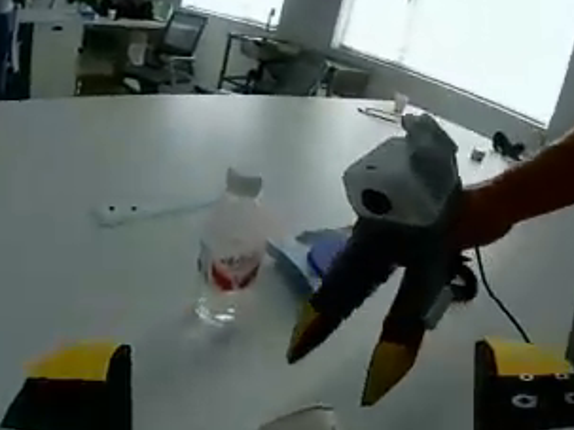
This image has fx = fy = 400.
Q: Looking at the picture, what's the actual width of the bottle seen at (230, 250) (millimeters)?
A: 55
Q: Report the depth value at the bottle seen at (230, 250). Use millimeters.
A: 345
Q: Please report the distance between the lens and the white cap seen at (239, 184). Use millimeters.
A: 336
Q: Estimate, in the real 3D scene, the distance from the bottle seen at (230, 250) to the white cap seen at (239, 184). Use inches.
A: 2.4
